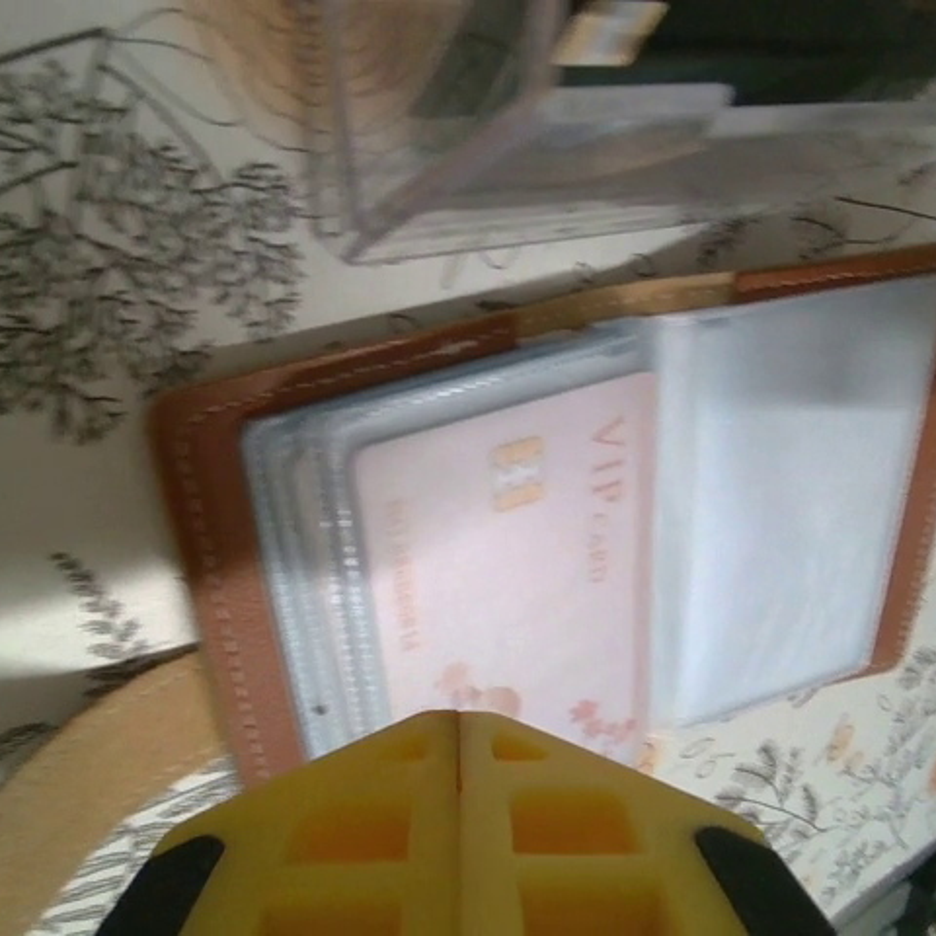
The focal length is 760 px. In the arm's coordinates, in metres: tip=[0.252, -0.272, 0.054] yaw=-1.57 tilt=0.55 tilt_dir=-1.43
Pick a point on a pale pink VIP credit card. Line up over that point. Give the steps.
Pale pink VIP credit card: pixel (504, 521)
Going straight down, the gripper lands at: (353, 630)
Gap right in the picture ≈ 0.026 m
Gap up in the picture ≈ 0.013 m
Picture right, in the arm's axes = (cos(yaw), sin(yaw)) = (cos(-1.57), sin(-1.57)) = (0.001, -1.000)
Picture up, in the arm's axes = (-sin(yaw), cos(yaw)) = (1.000, 0.001)
Move = gap right × picture right + gap up × picture up = 0.026 × (0.001, -1.000) + 0.013 × (1.000, 0.001) = (0.013, -0.026) m
Goal = tip + move = (0.252, -0.272) + (0.013, -0.026) = (0.265, -0.298) m
Length of the move = √(0.013² + (-0.026)²) = 0.029 m
Lined up before the move (within 0.02 m)? 0.029 ≥ 0.02, so no
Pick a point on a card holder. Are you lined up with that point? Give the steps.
Card holder: pixel (724, 361)
Going straight down, the gripper lands at: (353, 630)
Gap right in the picture ≈ 0.073 m
Gap up in the picture ≈ 0.033 m
Picture right, in the arm's axes = (cos(yaw), sin(yaw)) = (cos(-1.57), sin(-1.57)) = (0.001, -1.000)
Picture up, in the arm's axes = (-sin(yaw), cos(yaw)) = (1.000, 0.001)
Move = gap right × picture right + gap up × picture up = 0.073 × (0.001, -1.000) + 0.033 × (1.000, 0.001) = (0.033, -0.073) m
Goal = tip + move = (0.252, -0.272) + (0.033, -0.073) = (0.285, -0.345) m
Length of the move = √(0.033² + (-0.073)²) = 0.080 m
Lined up (within 0.02 m)? 0.080 ≥ 0.02, so no
